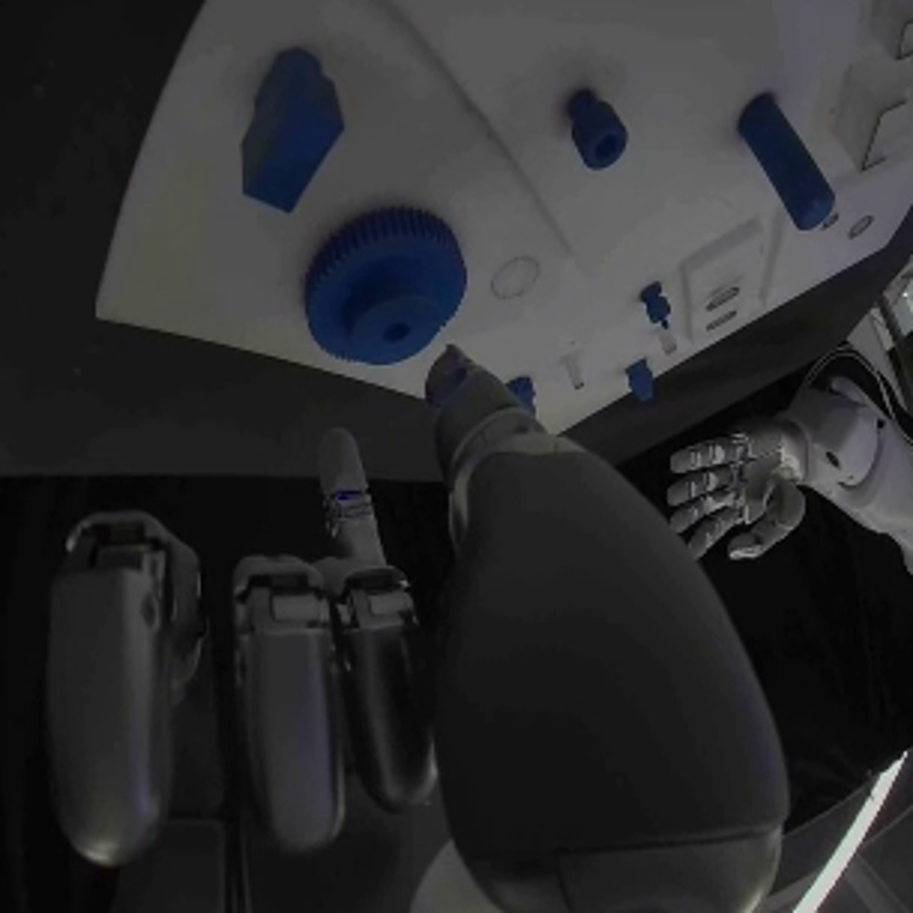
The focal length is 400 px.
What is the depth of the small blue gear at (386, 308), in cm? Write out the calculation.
Real span ≈ 5.0 cm
Opposite edges: (386, 211), (386, 363)
Span in pixels = 363 - 211 = 152 px
Depth = focal length * real span / span in pixels = 400 * 5.0 / 152 = 13.2 cm
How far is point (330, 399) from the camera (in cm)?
21.4
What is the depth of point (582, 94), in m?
0.08
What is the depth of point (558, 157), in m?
0.10
